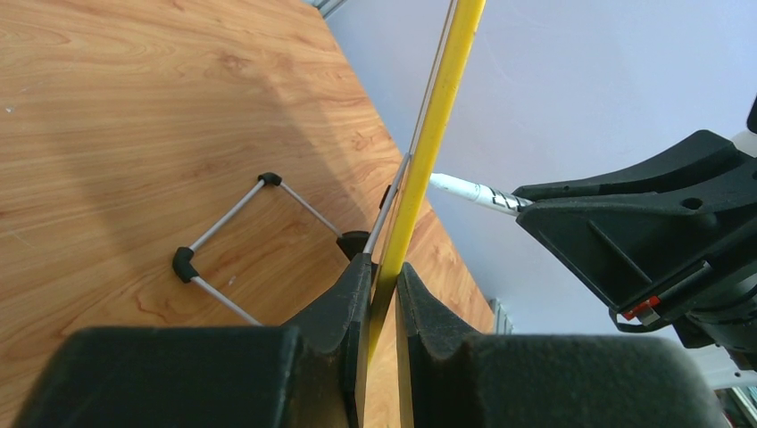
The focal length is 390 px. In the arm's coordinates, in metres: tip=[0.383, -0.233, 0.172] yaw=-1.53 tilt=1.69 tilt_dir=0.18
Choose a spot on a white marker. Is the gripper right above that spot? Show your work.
White marker: pixel (487, 196)
Going straight down, the gripper lands at: (162, 386)
Error right in the image ≈ 0.033 m
Error up in the image ≈ 0.048 m
Image right, in the arm's axes = (cos(yaw), sin(yaw)) = (cos(-1.53), sin(-1.53)) = (0.041, -0.999)
Image up, in the arm's axes = (-sin(yaw), cos(yaw)) = (0.999, 0.041)
Move = error right * image right + error up * image up = 0.033 * (0.041, -0.999) + 0.048 * (0.999, 0.041) = (0.049, -0.031) m
Target = tip + move = (0.383, -0.233) + (0.049, -0.031) = (0.432, -0.264) m
Length of the move = sqrt(0.049^2 + (-0.031)^2) = 0.058 m
Lined up (within 0.02 m)? 0.058 >= 0.02, so no
